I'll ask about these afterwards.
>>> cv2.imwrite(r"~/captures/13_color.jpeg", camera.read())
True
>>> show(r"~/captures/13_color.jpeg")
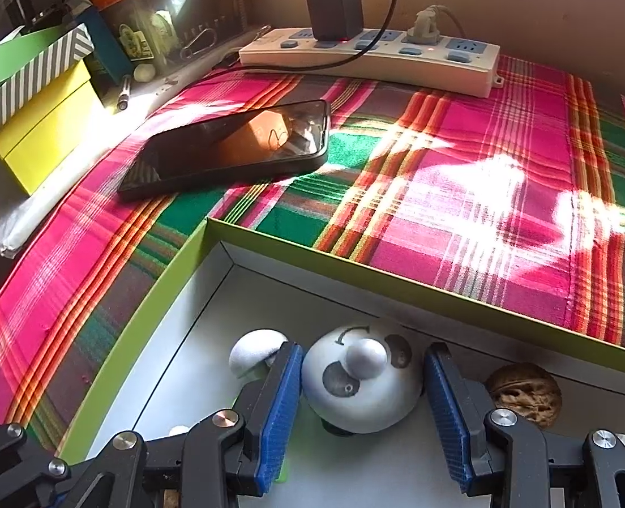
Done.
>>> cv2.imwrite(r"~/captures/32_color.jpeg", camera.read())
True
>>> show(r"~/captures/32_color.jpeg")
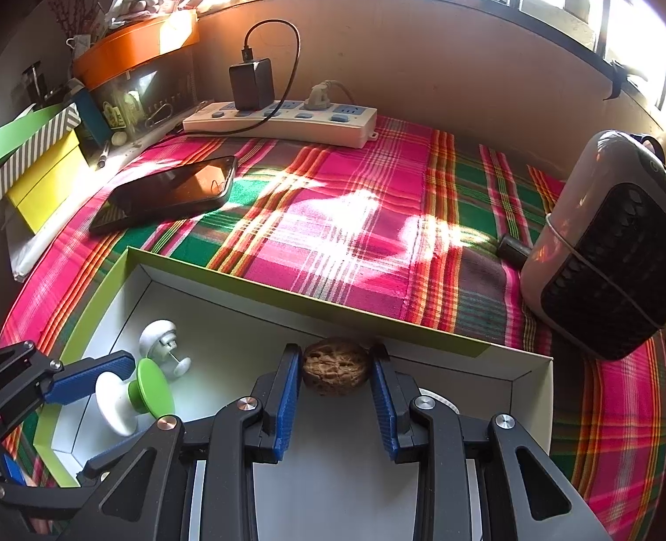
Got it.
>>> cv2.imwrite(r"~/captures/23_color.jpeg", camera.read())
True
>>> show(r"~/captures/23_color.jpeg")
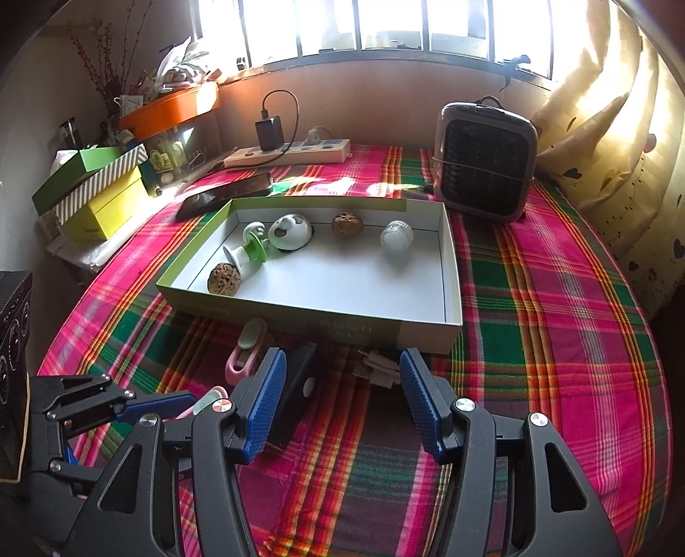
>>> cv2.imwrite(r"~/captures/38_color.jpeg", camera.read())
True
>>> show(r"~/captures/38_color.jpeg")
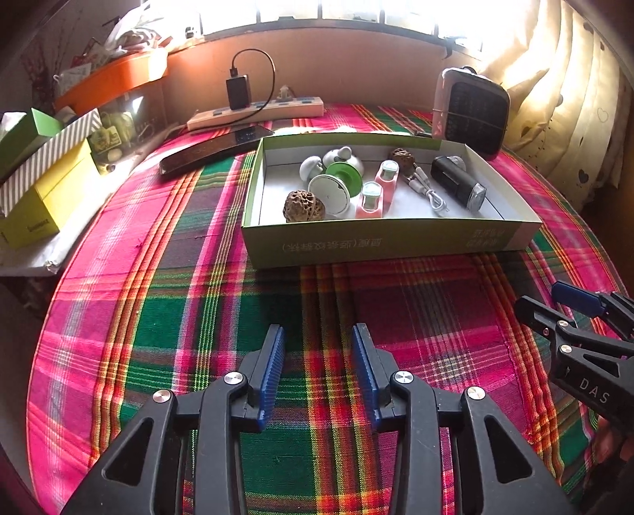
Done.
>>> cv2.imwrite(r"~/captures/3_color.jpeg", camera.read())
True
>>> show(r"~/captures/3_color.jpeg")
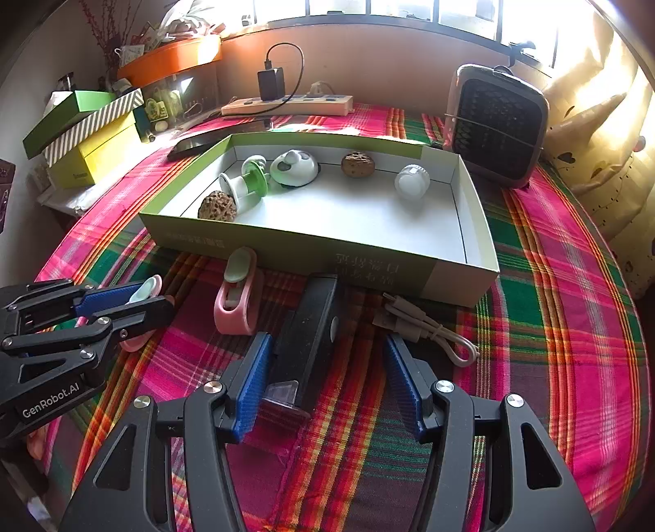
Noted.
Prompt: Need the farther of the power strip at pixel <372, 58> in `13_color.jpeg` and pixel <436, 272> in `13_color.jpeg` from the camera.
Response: That's the power strip at pixel <372, 58> in `13_color.jpeg`.

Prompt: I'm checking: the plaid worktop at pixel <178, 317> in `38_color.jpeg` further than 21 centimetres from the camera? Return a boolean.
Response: false

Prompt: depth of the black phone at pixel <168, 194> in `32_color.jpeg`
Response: Its depth is about 20.3 centimetres.

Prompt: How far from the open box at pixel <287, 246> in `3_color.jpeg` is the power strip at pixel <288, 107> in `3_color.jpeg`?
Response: It comes to 37.5 centimetres.

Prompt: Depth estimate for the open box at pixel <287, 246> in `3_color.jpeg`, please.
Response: Close to 13.3 centimetres.

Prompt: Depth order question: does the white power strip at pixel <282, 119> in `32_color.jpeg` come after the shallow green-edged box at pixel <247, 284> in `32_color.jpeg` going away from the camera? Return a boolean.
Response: true

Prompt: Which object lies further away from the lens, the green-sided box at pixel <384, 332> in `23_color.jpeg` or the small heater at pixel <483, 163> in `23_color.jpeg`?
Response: The small heater, it's more distant.

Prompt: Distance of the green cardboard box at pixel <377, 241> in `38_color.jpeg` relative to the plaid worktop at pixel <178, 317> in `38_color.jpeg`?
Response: About 13.1 centimetres apart.

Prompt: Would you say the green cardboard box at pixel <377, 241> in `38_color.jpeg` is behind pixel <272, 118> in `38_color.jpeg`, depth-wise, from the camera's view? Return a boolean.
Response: false

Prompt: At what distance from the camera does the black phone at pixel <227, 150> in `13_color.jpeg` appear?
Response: Depth: 22.4 centimetres.

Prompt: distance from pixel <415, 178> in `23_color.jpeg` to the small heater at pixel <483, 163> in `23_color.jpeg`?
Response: My estimate is 14.5 centimetres.

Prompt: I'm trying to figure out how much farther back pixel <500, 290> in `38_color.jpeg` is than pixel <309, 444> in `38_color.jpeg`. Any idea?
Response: Looks like 5.1 centimetres.

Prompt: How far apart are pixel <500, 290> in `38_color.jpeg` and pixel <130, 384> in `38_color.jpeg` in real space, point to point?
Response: Somewhere around 25.6 centimetres.

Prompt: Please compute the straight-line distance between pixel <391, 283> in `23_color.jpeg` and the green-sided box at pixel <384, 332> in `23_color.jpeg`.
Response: The distance is about 6.6 centimetres.

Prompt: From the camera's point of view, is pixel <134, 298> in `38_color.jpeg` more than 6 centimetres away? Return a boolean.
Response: true

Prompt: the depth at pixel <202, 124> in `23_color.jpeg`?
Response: It's roughly 49.9 centimetres from the lens.

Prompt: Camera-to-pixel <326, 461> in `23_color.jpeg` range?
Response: Roughly 12.7 centimetres from the viewpoint.

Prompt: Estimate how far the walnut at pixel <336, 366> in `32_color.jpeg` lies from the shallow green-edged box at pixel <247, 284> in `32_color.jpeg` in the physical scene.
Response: approx 5.3 centimetres

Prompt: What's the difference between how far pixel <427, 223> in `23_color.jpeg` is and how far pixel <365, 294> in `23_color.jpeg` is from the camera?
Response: That's about 4.3 centimetres.

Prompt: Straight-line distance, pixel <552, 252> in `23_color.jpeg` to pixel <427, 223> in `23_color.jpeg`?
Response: I get 16.0 centimetres.

